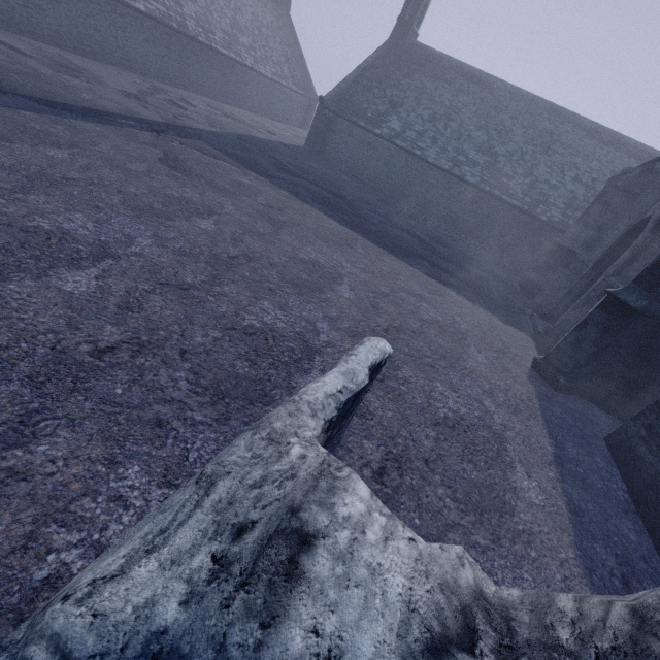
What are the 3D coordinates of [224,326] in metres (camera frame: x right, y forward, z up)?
(-1.50, 4.69, 0.05)

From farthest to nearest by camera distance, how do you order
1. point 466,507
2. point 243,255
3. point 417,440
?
point 243,255 > point 417,440 > point 466,507

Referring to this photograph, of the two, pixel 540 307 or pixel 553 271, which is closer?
pixel 540 307

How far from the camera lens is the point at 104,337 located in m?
3.70

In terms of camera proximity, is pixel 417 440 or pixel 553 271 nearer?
pixel 417 440

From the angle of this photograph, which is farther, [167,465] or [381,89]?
[381,89]

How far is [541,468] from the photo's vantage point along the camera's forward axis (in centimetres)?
512

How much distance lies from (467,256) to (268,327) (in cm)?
1439

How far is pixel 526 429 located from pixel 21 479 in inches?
265

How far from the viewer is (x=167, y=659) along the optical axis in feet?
2.55

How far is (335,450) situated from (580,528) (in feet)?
11.7

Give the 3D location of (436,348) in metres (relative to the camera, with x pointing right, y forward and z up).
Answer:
(2.24, 6.94, -0.38)

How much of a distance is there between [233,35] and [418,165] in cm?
1715

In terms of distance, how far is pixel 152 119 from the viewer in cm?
1227

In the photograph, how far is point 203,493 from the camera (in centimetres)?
115

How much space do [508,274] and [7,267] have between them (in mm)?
18834

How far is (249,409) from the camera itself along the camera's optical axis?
147 inches

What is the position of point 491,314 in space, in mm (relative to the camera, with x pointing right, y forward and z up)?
(5116, 10461, 507)

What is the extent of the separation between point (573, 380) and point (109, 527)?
9.00 meters

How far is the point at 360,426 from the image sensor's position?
4238 mm

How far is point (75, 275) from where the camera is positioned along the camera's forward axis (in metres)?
4.27

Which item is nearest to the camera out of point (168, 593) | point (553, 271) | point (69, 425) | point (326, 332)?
point (168, 593)

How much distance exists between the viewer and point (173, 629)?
0.81 meters
